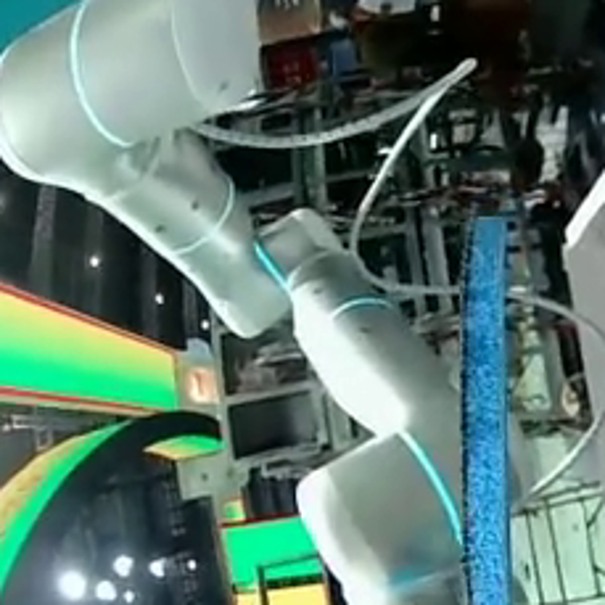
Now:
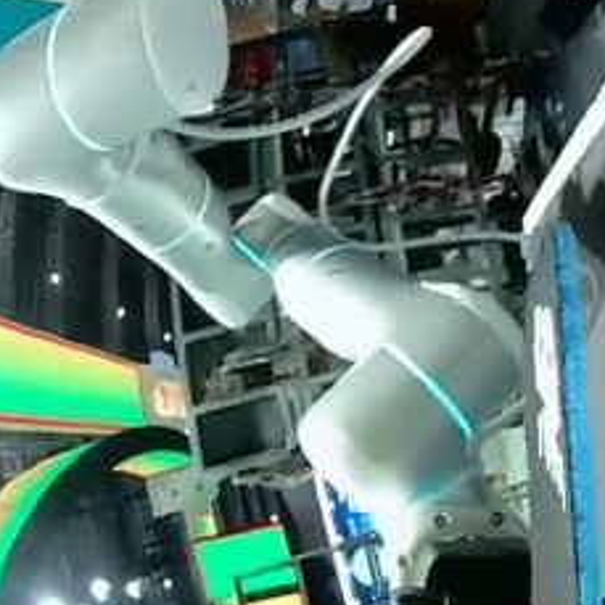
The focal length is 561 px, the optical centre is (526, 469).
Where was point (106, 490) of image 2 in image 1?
[136, 469]
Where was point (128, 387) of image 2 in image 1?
[163, 371]
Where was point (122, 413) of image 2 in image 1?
[156, 396]
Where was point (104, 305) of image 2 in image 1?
[143, 289]
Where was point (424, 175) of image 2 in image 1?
[466, 180]
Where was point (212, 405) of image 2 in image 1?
[245, 396]
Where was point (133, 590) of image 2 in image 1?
[156, 569]
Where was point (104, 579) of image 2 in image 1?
[128, 556]
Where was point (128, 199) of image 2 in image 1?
[146, 199]
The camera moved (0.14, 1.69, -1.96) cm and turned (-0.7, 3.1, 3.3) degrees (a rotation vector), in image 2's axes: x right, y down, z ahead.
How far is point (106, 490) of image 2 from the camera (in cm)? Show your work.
Same point in image 1: (136, 469)
Lens distortion: too large to triangulate
Depth by eye ≈ 510.0 cm
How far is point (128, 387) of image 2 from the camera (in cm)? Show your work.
Same point in image 1: (163, 371)
Lens distortion: too large to triangulate
Depth by eye ≈ 512.5 cm
